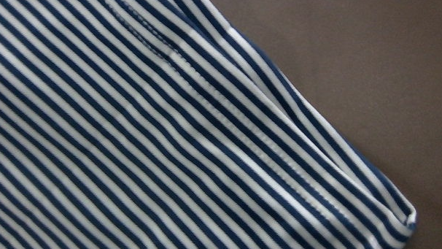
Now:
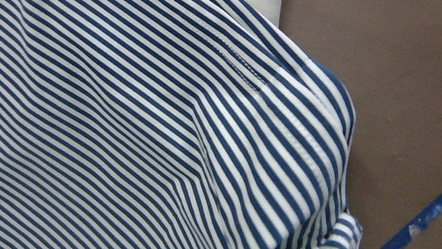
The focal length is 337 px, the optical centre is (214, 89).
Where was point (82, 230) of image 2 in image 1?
out of view
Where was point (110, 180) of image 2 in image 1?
out of view
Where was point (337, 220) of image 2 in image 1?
out of view
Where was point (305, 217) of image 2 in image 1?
out of view
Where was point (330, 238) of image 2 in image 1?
out of view
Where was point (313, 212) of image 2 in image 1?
out of view
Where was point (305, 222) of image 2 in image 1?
out of view
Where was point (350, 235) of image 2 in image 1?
out of view
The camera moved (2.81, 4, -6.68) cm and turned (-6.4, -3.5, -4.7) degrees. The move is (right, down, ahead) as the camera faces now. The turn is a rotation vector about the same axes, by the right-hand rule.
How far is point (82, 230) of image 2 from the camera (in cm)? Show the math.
Match in image 1: out of view, so can't triangulate
Estimated depth: about 24.9 cm
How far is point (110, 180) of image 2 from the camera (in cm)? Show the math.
Match in image 1: out of view, so can't triangulate
Estimated depth: about 24.1 cm
